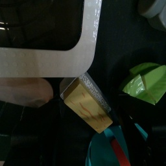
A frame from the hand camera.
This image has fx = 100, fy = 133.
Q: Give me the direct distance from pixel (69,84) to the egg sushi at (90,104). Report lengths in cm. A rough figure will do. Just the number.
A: 3
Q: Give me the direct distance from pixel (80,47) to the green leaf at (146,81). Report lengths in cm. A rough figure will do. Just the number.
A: 10
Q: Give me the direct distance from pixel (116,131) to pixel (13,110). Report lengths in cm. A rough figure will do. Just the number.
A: 16
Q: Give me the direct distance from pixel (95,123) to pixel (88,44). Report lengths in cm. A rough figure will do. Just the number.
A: 8
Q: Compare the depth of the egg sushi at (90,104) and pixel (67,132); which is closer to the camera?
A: egg sushi at (90,104)
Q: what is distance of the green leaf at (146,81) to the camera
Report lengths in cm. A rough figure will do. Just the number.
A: 13
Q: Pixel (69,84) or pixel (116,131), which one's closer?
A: pixel (69,84)
